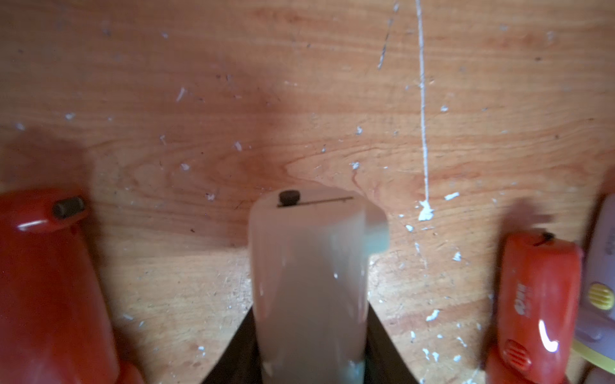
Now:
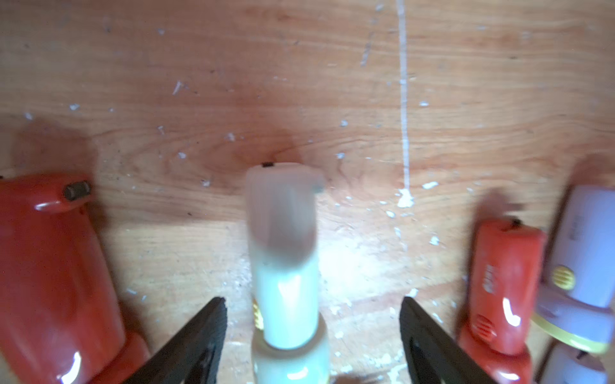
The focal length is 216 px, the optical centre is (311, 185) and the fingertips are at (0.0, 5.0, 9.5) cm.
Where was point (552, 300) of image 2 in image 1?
[589, 322]
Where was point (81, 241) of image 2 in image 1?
[71, 264]
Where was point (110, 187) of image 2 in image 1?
[107, 202]
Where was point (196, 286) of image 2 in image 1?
[198, 310]
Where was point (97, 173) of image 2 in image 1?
[93, 187]
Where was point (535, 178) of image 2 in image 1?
[564, 187]
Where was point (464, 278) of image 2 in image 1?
[490, 297]
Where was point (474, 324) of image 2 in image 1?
[504, 349]
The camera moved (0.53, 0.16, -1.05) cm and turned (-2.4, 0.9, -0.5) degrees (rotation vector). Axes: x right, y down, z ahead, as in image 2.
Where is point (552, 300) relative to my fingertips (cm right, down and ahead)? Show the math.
In image 1: (589, 322)
Lens distortion: small
With the camera's turn undone = (589, 322) rotated by (2.4, -0.9, 0.5) degrees = (572, 309)
Shift in x = 572 − 552 = 20 px
Pixels from centre = 572 − 311 = 261 px
Depth = (focal length × move right − pixels from centre × move ahead) / shift = (216 × 0.53 − 261 × (-1.05)) / 20 = (114.48 − (-274.05)) / 20 = 388.53 / 20 = 19.4 cm
Right of the camera ≈ 21.8 cm
Down from the camera ≈ 9.8 cm
Offset = (right, down, depth) − fingertips = (21.8, 9.8, 19.4) − (0.0, 5.0, 9.5) = (21.8, 4.8, 9.9) cm
Is that point where the fingertips would close? no
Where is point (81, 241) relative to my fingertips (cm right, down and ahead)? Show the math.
In image 1: (71, 264)
Lens distortion: small
With the camera's turn undone = (71, 264) rotated by (2.4, -0.9, 0.5) degrees = (66, 253)
Shift in x = 66 − 81 = -15 px
Pixels from centre = 66 − 311 = -245 px
Depth = (focal length × move right − pixels from centre × move ahead) / shift = (216 × 0.53 − (-245) × (-1.05)) / (-15) = (114.48 − 257.25) / (-15) = -142.77 / (-15) = 9.5 cm
Right of the camera ≈ -10.2 cm
Down from the camera ≈ 2.3 cm
Offset = (right, down, depth) − fingertips = (-10.2, 2.3, 9.5) − (0.0, 5.0, 9.5) = (-10.2, -2.7, 0.0) cm
Is that point where the fingertips would close? no
